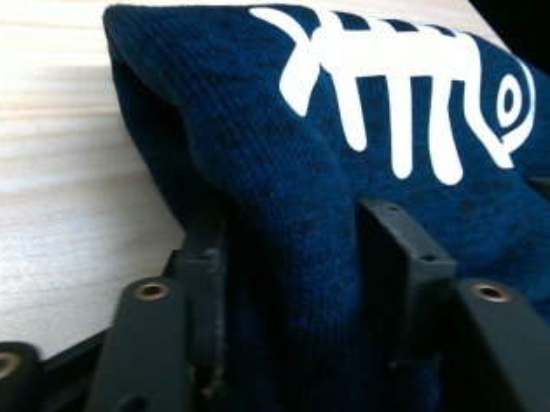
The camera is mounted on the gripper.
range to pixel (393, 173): 9.8 centimeters
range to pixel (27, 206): 9.9 centimeters
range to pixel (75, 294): 9.4 centimeters
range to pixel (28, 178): 10.2 centimeters
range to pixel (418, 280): 6.9 centimeters
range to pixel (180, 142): 9.5 centimeters
